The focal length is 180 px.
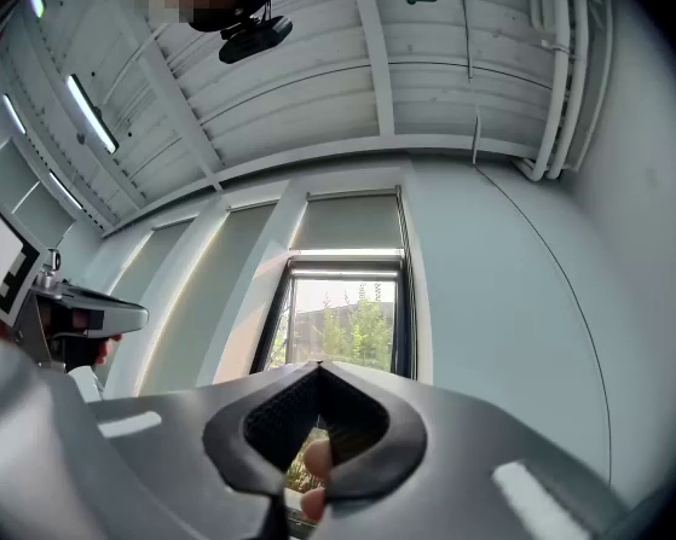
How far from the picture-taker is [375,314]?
108.0 centimetres

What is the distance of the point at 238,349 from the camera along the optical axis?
70.8 cm

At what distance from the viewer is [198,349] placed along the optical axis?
0.87 meters

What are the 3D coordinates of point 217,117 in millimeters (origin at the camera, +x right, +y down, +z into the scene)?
(-1094, -1457, 1220)

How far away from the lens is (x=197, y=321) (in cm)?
98.1

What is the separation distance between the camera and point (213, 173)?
4.979 ft

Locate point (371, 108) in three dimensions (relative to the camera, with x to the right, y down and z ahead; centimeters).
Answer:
(28.6, -123.7, 114.9)

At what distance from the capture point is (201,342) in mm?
894

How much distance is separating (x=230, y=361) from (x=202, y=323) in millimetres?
526

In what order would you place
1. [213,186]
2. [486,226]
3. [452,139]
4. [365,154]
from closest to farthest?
1. [486,226]
2. [452,139]
3. [365,154]
4. [213,186]

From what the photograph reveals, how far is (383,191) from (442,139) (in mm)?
587

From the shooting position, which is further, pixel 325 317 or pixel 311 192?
pixel 311 192

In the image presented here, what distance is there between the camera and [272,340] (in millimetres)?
930

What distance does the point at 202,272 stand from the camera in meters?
1.24

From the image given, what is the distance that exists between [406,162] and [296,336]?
1489mm

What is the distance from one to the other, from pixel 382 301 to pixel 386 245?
1.101 ft

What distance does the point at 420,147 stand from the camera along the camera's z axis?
1.30 m

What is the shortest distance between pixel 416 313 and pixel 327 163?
4.495ft

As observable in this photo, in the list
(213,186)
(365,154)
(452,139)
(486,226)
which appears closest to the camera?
(486,226)

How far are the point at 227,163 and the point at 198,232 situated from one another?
86.5 cm

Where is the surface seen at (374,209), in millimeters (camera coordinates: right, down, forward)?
(269, -441, 1310)

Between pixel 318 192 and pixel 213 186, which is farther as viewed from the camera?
pixel 213 186

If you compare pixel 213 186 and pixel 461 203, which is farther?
pixel 213 186
